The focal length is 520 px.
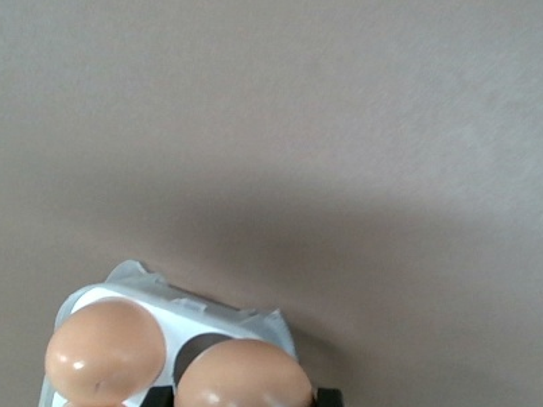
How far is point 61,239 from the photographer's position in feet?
0.851

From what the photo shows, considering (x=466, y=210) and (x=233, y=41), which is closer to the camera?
(x=466, y=210)

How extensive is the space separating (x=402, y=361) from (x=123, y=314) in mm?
120

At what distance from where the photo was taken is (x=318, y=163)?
22.9cm

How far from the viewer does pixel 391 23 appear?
22.0cm

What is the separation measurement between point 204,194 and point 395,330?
0.105 meters

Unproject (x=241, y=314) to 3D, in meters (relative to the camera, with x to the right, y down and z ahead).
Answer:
(-0.013, 0.050, 0.231)

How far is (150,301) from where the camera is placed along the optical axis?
0.212 m

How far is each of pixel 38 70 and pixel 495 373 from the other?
0.830ft

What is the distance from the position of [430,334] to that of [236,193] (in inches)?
4.16

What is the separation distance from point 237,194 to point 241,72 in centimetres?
5.5

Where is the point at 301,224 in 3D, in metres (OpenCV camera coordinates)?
(0.013, 0.009, 0.232)

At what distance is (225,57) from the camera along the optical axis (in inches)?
9.32

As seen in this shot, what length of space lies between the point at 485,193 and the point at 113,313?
0.157 meters

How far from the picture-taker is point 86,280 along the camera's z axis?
0.257 metres

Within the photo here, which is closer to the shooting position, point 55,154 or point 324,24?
point 324,24

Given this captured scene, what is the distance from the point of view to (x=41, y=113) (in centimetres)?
25.9

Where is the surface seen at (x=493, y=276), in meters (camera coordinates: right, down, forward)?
(0.093, 0.031, 0.214)

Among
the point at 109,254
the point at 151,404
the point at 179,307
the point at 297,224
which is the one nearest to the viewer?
the point at 151,404

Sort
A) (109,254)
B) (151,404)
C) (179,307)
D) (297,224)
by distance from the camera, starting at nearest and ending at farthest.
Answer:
1. (151,404)
2. (179,307)
3. (297,224)
4. (109,254)

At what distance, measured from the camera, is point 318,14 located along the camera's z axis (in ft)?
0.743

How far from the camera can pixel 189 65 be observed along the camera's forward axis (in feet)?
0.790

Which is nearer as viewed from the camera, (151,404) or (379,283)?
(151,404)
